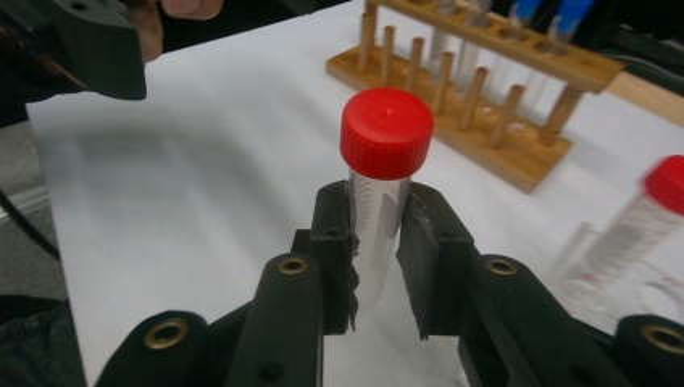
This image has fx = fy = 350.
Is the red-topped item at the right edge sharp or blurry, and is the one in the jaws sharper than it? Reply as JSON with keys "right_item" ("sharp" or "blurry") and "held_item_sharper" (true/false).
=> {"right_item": "blurry", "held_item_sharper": true}
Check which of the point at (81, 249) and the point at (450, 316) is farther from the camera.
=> the point at (81, 249)
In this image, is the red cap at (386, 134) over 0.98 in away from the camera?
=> yep
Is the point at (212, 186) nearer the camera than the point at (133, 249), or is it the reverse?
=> the point at (133, 249)
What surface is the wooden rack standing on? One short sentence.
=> It's standing on a flat white tabletop or sheet.
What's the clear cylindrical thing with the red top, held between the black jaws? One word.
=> tube
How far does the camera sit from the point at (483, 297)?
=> 2.6 in
